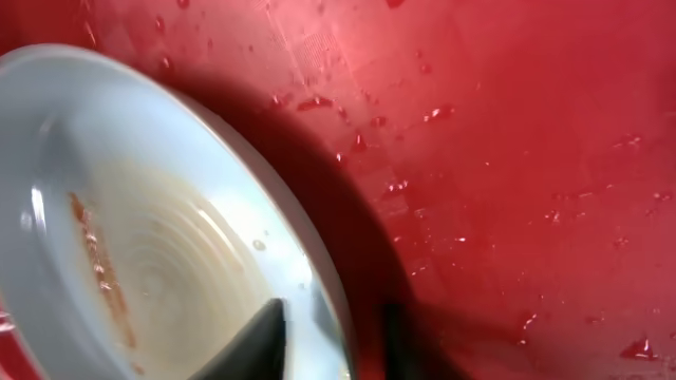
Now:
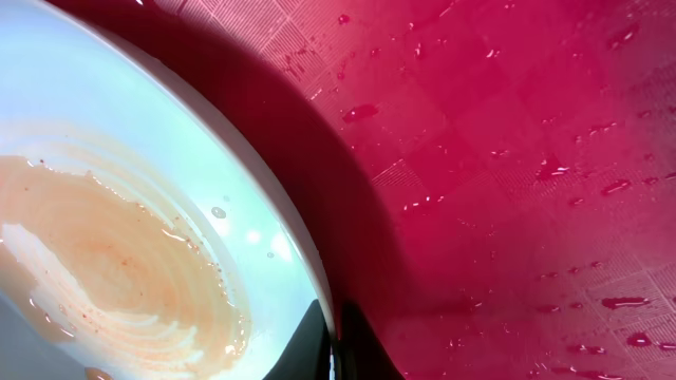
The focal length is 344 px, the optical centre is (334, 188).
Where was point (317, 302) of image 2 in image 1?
moved
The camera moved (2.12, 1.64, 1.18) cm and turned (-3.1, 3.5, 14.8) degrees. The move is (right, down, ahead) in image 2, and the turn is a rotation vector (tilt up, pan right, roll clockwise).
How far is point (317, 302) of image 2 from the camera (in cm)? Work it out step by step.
Same point in image 1: it moved, so can't triangulate
Depth ≈ 8.7 cm
